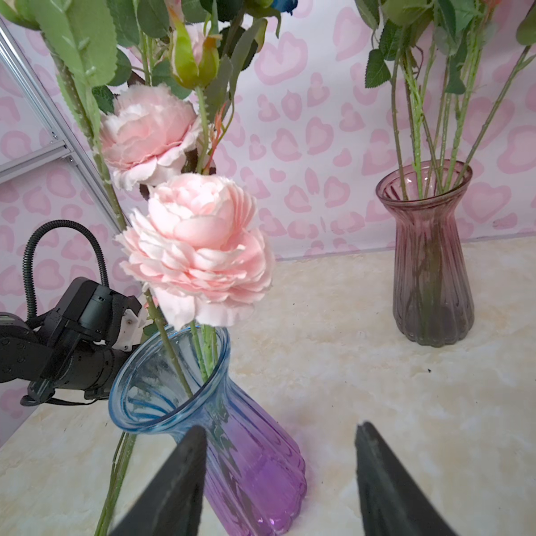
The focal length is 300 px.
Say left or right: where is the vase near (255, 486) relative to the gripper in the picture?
left
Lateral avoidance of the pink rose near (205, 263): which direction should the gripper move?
right
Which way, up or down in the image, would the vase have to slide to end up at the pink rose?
up
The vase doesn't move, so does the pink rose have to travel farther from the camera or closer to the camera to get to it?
farther
